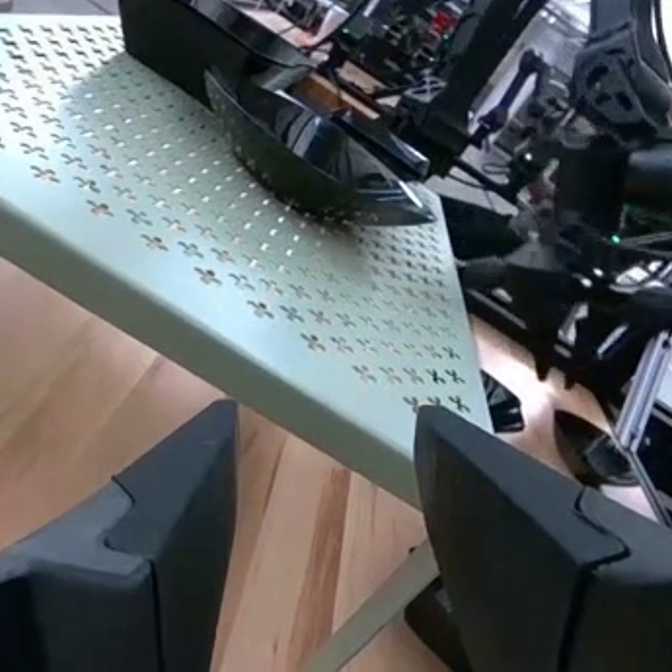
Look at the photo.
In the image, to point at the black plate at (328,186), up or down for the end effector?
Up
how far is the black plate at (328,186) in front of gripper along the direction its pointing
12.9 centimeters
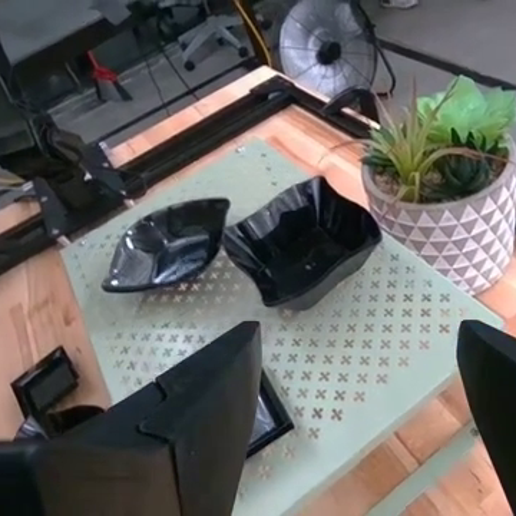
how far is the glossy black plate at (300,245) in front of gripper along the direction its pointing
21.5 centimeters
